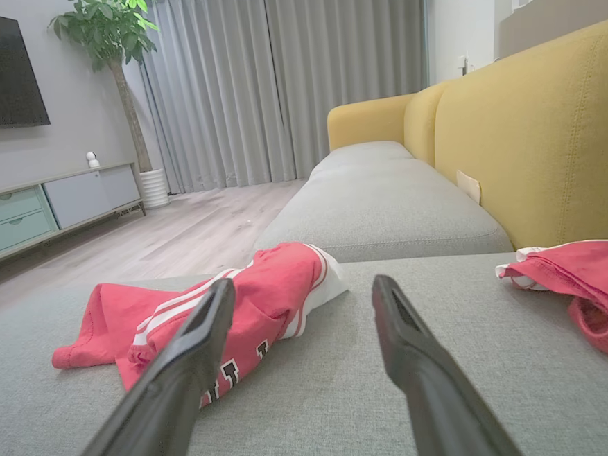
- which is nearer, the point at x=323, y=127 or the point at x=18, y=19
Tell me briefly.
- Looks like the point at x=18, y=19.
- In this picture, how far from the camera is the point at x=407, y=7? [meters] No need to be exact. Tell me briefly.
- Approximately 3.4m.
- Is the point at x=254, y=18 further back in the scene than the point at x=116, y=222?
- yes
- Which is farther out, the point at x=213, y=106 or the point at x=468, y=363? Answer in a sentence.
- The point at x=213, y=106 is the farther one.
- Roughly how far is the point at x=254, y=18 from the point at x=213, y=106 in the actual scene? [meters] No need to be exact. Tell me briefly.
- roughly 1.0m
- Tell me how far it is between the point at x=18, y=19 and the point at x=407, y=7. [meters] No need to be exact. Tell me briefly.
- ~3.2m
